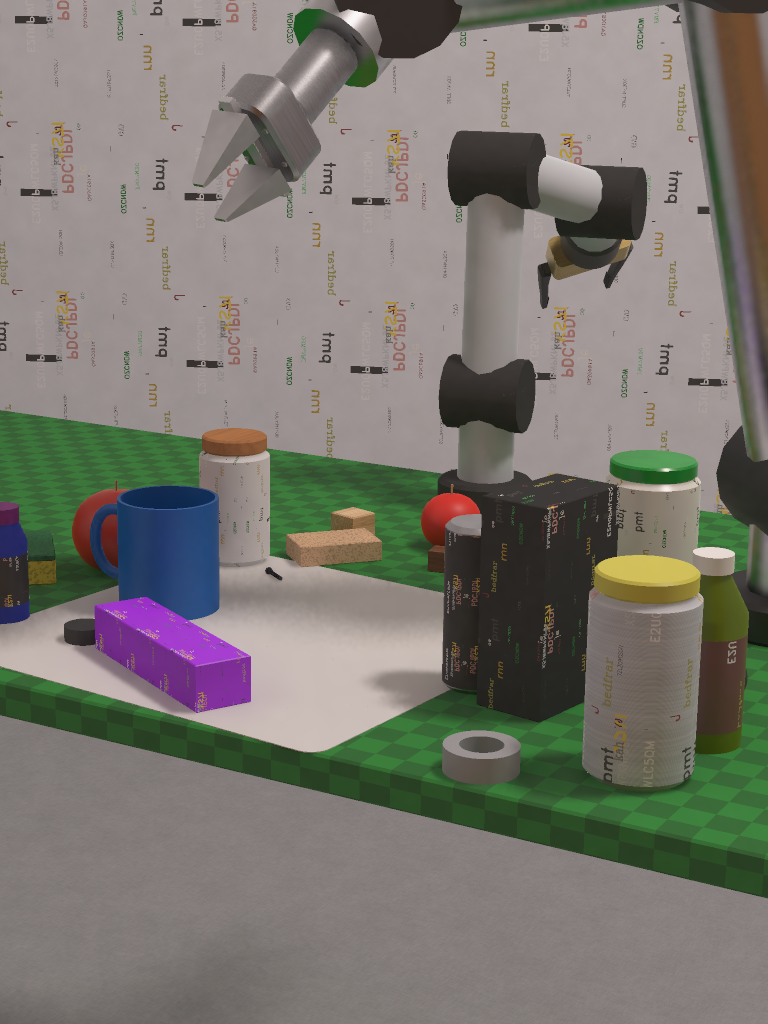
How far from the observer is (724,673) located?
1.402 metres

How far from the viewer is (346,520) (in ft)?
6.359

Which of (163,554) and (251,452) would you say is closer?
(163,554)

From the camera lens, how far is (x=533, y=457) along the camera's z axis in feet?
13.834

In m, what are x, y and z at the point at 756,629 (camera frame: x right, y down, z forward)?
(0.314, 0.099, 1.653)

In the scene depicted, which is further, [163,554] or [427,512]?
[427,512]

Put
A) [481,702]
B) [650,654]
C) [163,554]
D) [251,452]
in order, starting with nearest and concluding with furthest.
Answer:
1. [650,654]
2. [481,702]
3. [163,554]
4. [251,452]

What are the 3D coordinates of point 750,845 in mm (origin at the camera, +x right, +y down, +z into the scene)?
(236, 215, 1263)

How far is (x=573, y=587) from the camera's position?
1477 mm

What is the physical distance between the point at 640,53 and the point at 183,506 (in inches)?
98.71

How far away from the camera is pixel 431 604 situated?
5.768 ft

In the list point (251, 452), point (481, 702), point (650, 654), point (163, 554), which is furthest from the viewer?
point (251, 452)

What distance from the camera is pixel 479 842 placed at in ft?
11.613

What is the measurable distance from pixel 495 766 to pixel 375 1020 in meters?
1.669

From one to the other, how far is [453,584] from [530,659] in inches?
3.55

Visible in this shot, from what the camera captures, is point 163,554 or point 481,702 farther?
point 163,554

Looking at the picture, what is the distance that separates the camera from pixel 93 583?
5.935 feet

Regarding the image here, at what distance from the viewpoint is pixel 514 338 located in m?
2.036

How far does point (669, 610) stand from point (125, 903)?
7.050 feet

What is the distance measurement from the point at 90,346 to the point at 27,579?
103.86 inches

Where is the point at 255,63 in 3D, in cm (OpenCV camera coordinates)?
(-26.8, -93.4, 408.2)

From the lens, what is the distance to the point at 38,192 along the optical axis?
4208 mm

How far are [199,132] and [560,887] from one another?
1.777 meters
